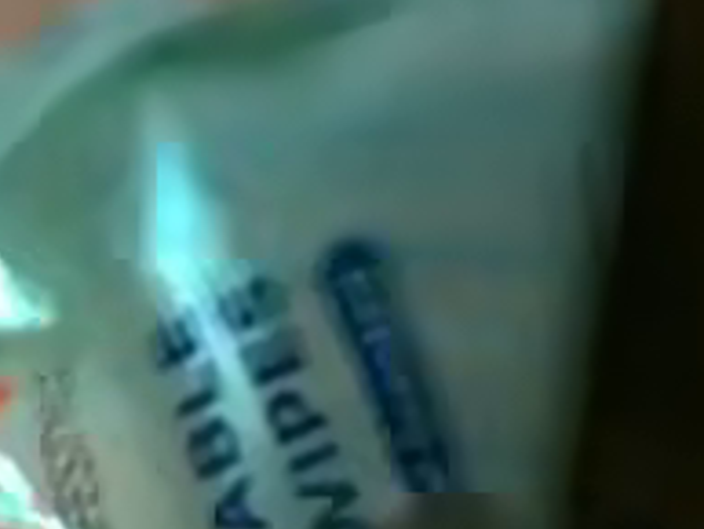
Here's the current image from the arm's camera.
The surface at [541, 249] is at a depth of 8.2 cm.
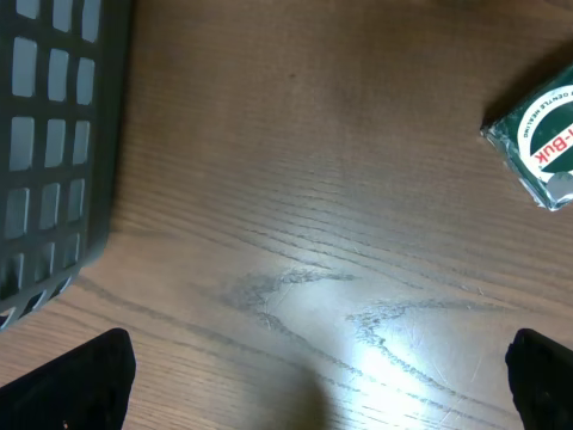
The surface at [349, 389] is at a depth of 28.9 cm.
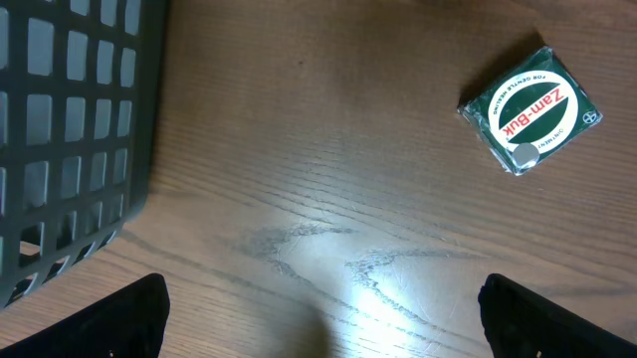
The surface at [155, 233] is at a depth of 30.9 cm.
